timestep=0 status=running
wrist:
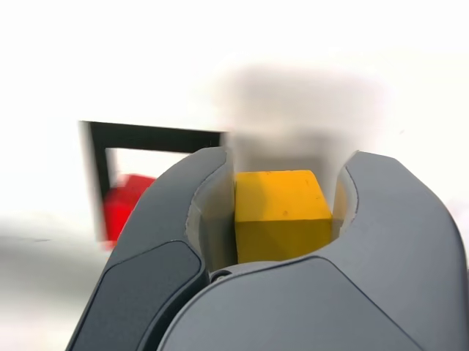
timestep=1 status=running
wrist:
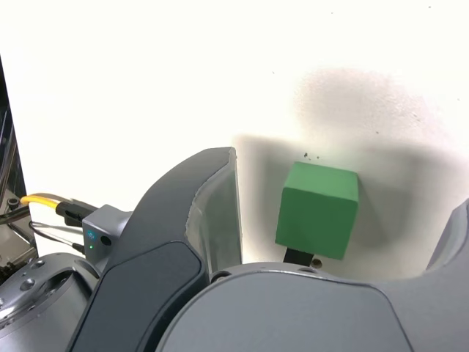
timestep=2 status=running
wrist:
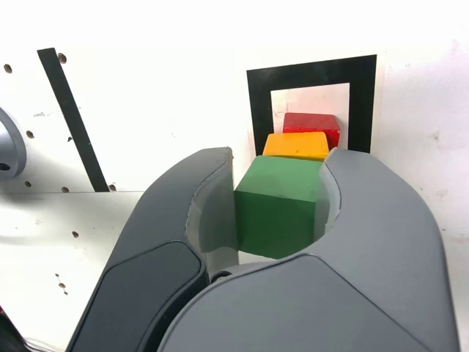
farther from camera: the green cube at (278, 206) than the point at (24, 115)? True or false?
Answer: False.
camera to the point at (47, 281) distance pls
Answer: 0.427 m.
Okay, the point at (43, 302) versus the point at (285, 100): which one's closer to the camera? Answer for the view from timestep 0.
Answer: The point at (285, 100).
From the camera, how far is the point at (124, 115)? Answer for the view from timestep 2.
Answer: 0.272 m.
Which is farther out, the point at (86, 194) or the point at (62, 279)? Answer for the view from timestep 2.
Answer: The point at (62, 279).
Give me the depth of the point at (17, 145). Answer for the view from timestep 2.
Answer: 0.307 m.
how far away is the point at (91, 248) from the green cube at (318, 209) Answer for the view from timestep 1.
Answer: 0.210 m.
